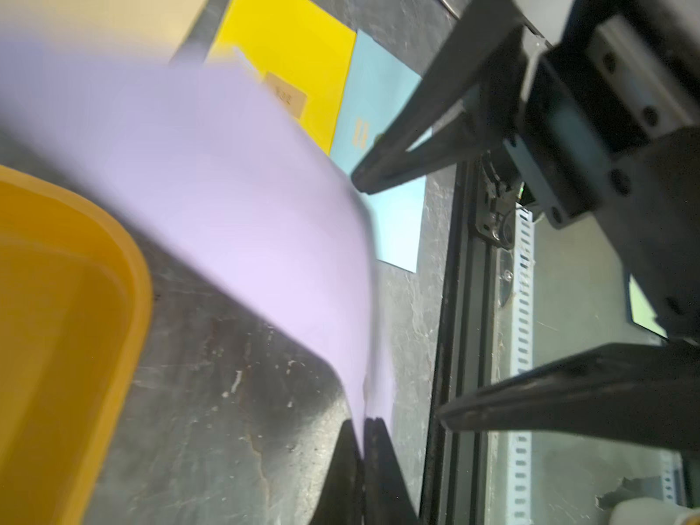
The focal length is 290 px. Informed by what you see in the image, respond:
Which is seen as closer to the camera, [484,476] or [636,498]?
[484,476]

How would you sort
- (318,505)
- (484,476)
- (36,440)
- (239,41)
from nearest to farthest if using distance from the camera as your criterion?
(318,505) → (36,440) → (239,41) → (484,476)

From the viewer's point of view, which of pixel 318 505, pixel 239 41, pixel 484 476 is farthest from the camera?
pixel 484 476

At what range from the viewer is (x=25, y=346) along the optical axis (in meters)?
0.161

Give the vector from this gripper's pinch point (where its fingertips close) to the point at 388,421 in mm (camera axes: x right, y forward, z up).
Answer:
(29, 151, -74)

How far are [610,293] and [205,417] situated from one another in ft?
1.917

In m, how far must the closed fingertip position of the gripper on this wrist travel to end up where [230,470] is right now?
0.146

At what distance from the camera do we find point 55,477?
0.157 meters

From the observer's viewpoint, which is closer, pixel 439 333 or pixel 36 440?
pixel 36 440

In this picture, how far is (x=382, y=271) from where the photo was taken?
10.69 inches

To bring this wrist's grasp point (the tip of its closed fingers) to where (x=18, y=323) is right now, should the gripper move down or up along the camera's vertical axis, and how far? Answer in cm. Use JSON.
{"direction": "up", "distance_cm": 2.1}

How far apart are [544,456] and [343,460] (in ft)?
1.221

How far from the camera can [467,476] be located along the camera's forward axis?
27.3 cm

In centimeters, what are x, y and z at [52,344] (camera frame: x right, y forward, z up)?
(-16.1, 16.5, -4.2)

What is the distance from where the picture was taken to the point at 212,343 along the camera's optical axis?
0.656ft

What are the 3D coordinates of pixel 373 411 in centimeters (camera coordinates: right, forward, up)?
(2.0, 24.1, -11.5)

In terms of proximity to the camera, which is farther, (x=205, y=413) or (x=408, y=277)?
(x=408, y=277)

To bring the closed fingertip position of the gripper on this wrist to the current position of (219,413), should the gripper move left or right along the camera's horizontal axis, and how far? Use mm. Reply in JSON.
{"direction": "left", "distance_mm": 88}

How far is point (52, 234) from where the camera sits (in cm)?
16.8

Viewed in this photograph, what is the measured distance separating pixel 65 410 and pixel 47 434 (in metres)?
0.012

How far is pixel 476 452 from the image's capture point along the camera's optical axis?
283mm

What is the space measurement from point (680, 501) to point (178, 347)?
774 mm

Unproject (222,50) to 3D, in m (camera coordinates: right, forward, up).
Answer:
(-0.100, 0.238, 0.158)

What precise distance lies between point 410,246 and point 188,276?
0.192 meters

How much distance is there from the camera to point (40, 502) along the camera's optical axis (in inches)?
6.01

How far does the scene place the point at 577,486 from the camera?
1.122 feet

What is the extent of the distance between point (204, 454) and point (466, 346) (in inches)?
9.53
